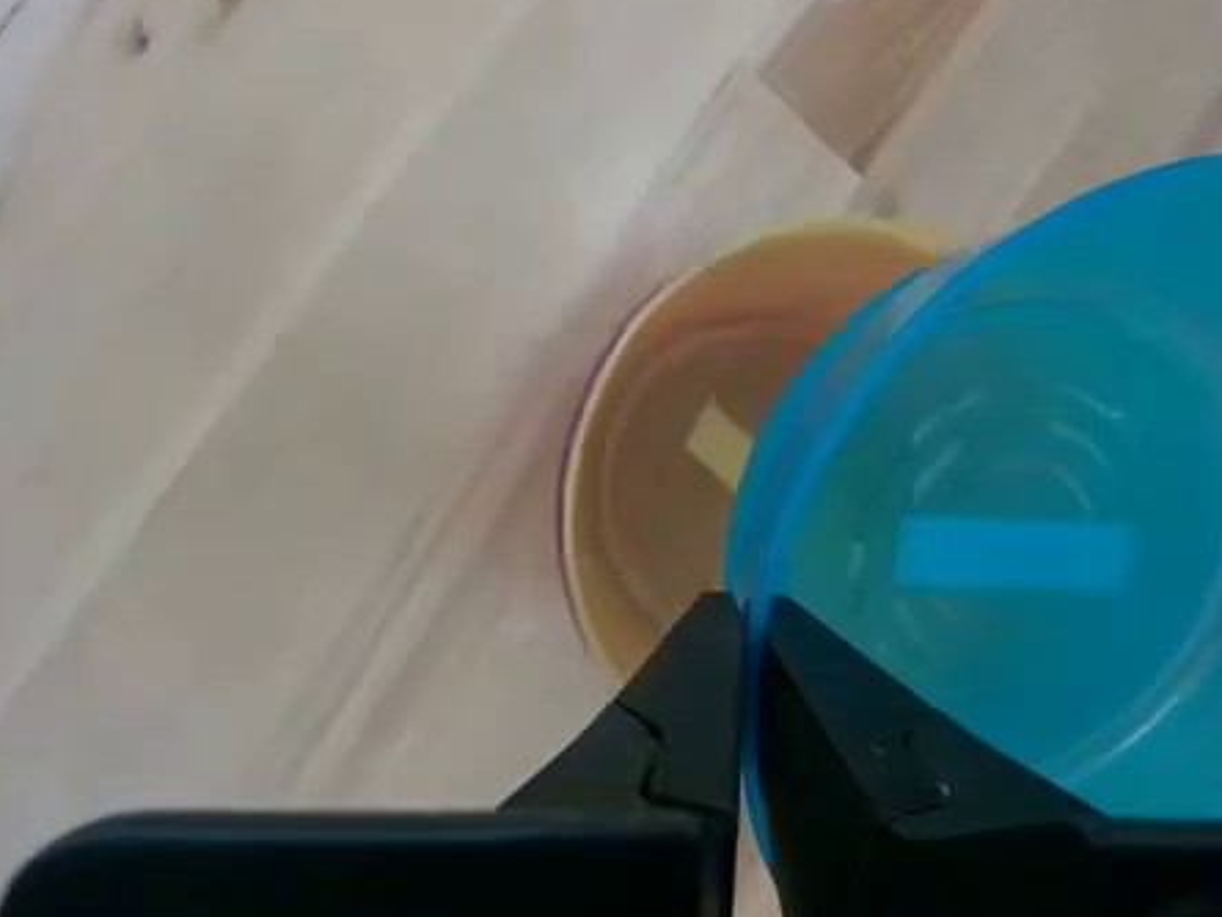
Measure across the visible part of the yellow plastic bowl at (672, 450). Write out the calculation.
True size ≈ 11.3 cm
Edge pixels: (570, 604), (827, 223)
Size in pixels = √((827 − 570)² + (604 − 223)²) = 460 px
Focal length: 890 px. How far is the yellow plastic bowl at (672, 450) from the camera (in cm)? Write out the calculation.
Depth = focal length × true size / size in pixels = 890 × 11.3 / 460 = 21.9 cm
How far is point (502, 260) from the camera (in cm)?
20.7
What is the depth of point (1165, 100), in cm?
26.2
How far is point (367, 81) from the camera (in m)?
0.193
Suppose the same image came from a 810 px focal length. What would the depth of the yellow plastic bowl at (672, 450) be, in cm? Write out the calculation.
Depth = focal length × true size / size in pixels = 810 × 11.3 / 460 = 19.9 cm
